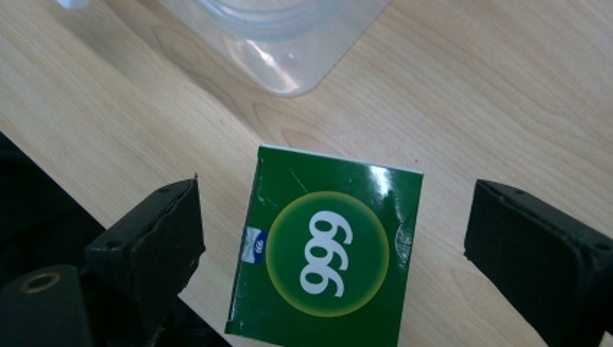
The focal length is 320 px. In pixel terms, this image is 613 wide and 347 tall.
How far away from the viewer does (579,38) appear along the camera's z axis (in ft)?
0.72

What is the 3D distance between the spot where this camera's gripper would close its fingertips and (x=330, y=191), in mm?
27

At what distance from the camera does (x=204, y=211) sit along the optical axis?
8.57 inches

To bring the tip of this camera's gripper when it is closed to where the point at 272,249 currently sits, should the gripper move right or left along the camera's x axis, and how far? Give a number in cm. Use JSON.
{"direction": "left", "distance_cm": 2.3}

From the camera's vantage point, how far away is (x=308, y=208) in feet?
0.45

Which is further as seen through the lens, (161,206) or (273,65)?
(273,65)

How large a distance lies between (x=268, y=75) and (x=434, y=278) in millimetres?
180

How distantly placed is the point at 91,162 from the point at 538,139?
31.3 centimetres

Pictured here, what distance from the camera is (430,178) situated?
8.43 inches

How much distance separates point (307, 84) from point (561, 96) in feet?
0.58

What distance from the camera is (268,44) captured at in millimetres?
227

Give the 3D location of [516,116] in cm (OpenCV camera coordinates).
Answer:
(14.6, -3.9, 21.6)

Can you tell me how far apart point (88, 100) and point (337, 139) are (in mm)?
184

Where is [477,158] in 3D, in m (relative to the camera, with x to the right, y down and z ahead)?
(0.118, -0.010, 0.214)

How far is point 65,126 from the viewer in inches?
8.94

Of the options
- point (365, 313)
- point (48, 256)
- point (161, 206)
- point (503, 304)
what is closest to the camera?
point (161, 206)

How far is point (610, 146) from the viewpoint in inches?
8.32

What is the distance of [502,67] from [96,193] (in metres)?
0.30

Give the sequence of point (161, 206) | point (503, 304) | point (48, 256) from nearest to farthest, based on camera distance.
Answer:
point (161, 206) < point (503, 304) < point (48, 256)

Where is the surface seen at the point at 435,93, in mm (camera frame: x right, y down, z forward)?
(91, -56, 219)

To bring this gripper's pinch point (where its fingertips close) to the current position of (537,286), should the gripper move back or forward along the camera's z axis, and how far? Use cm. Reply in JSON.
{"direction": "back", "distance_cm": 4.3}

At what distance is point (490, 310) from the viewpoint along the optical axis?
20.4 cm

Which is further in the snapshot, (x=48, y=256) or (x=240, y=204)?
(x=48, y=256)

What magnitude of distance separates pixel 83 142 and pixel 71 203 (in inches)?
2.59

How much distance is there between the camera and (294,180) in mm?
140

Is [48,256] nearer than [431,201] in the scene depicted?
No

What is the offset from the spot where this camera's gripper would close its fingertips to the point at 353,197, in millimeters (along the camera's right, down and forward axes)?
(12, 4, 26)
